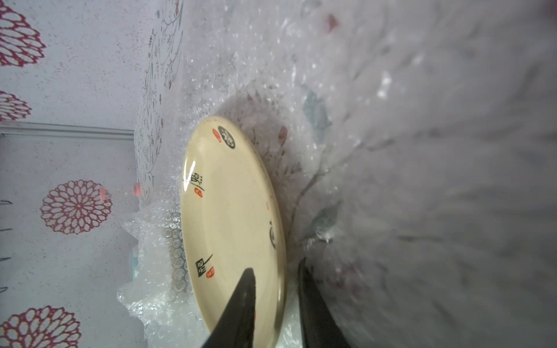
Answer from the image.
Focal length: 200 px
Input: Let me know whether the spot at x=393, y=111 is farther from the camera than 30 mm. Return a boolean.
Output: True
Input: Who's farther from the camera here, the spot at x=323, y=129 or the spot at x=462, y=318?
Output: The spot at x=323, y=129 lies farther out.
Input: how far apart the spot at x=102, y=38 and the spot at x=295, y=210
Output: About 574 mm.
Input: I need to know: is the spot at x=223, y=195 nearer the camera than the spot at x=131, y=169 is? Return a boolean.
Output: True
